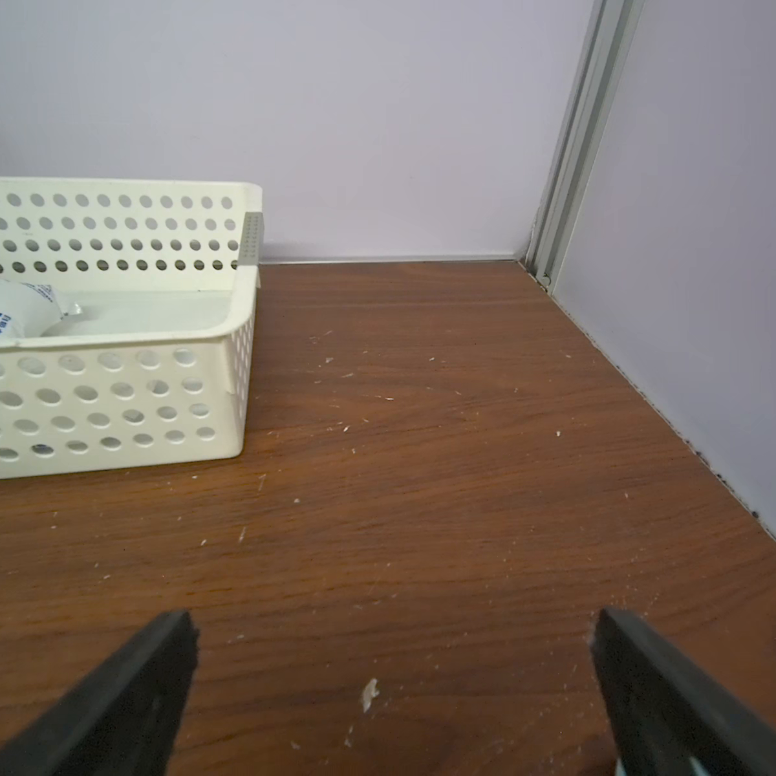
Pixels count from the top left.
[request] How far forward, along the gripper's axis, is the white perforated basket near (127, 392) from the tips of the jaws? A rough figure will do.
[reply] 12 centimetres
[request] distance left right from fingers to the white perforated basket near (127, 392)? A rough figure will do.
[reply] left: 12 centimetres
